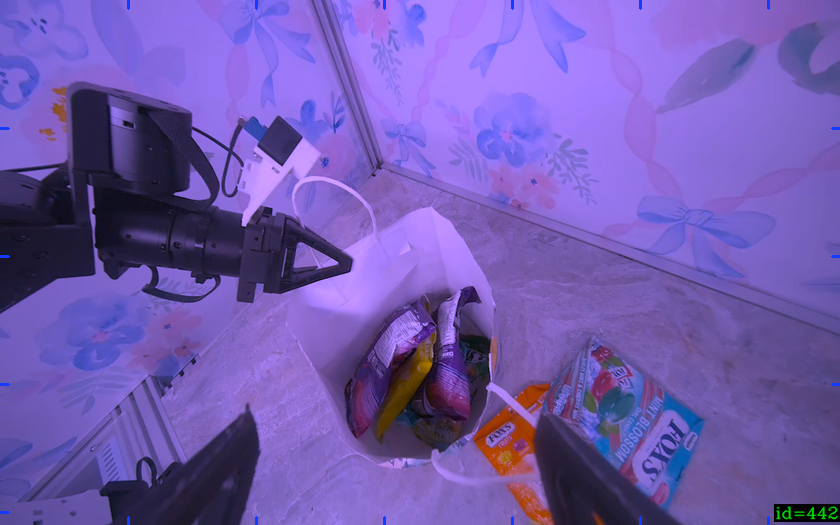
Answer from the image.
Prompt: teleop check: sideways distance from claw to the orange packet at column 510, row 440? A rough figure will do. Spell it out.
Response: right: fifteen centimetres

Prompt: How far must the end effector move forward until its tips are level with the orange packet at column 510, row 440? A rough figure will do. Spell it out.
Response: eighteen centimetres

